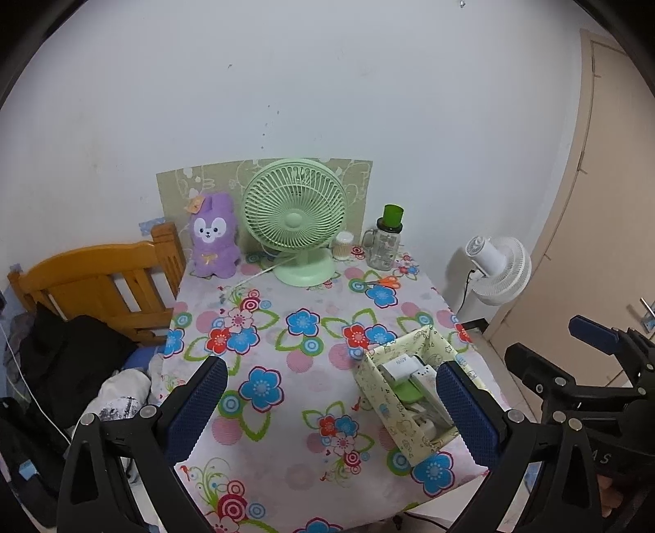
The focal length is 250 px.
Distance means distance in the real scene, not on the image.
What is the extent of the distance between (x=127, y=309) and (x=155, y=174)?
53.1 centimetres

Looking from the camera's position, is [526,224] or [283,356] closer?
[283,356]

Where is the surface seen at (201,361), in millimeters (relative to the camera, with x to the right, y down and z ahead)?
(-266, 153, 455)

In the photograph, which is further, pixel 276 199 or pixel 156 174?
pixel 156 174

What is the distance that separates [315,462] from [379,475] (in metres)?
0.109

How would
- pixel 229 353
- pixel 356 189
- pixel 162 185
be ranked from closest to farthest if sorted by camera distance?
pixel 229 353 → pixel 162 185 → pixel 356 189

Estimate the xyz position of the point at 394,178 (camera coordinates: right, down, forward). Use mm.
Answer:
(195, -326, 695)

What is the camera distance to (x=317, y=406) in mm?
415

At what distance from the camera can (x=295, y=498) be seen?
284 millimetres

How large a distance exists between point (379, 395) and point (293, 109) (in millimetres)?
644

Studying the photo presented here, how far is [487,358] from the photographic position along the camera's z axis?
1356mm

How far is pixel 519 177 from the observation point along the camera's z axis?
30.43 inches

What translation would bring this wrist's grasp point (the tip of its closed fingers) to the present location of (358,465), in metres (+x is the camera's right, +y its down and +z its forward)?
(0.047, 0.258, 0.205)

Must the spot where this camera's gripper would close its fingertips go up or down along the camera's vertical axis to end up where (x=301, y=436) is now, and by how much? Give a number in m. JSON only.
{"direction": "down", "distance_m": 0.218}

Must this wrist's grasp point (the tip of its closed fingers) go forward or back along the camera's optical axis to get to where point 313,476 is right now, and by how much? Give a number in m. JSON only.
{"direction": "forward", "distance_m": 0.187}

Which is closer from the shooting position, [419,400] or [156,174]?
[419,400]

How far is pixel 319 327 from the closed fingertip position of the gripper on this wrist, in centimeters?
42.8

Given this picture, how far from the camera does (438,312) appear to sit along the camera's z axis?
61.5 centimetres

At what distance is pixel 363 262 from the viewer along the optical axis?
2.464 ft

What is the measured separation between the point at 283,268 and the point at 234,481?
20.50 inches

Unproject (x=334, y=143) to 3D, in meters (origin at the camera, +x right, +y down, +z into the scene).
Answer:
(0.013, -0.378, 0.588)

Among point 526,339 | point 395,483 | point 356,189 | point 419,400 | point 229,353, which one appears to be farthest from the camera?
point 526,339

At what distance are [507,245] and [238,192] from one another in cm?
96.9

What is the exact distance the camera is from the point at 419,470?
326 mm

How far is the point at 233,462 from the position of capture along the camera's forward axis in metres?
0.317

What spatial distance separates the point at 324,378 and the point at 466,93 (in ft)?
2.916

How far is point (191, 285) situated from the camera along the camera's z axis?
0.614 m
